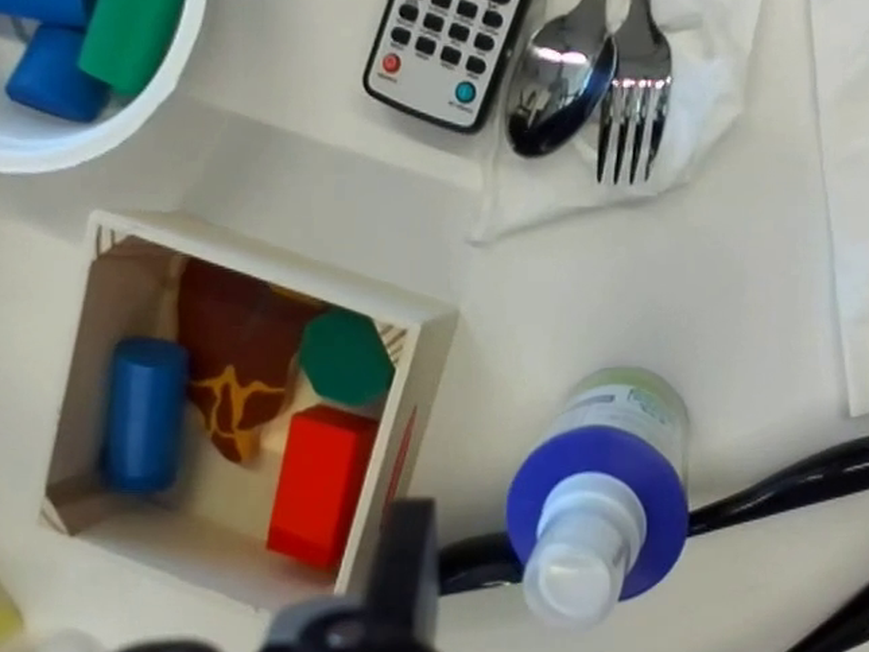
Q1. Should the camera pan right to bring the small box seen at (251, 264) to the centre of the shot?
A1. no

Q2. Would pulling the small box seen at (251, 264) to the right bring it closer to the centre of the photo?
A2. yes

